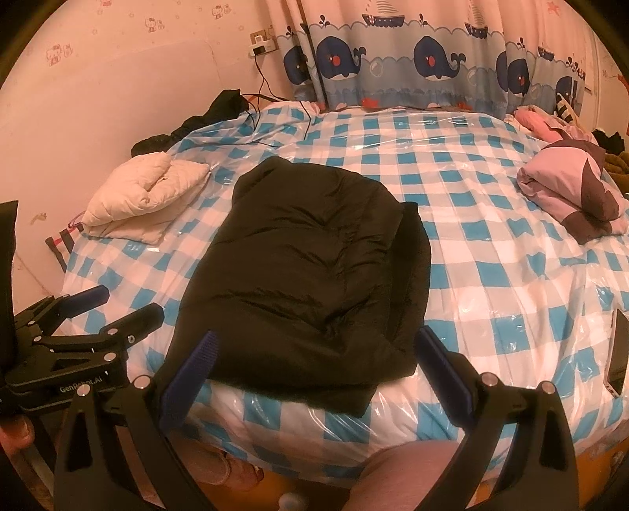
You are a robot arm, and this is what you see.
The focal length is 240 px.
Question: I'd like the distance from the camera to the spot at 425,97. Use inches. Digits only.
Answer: 33.3

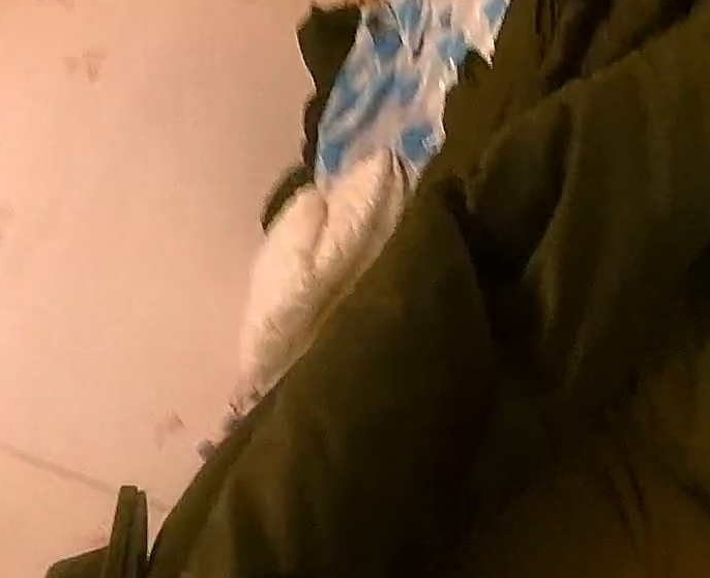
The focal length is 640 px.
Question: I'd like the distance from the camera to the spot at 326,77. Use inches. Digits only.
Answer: 45.5

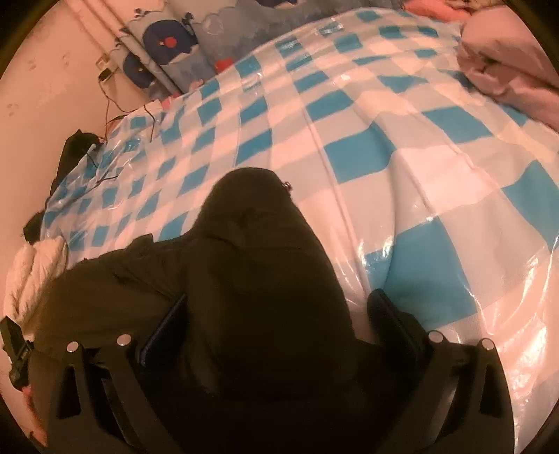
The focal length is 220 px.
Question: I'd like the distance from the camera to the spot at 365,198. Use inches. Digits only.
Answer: 5.1

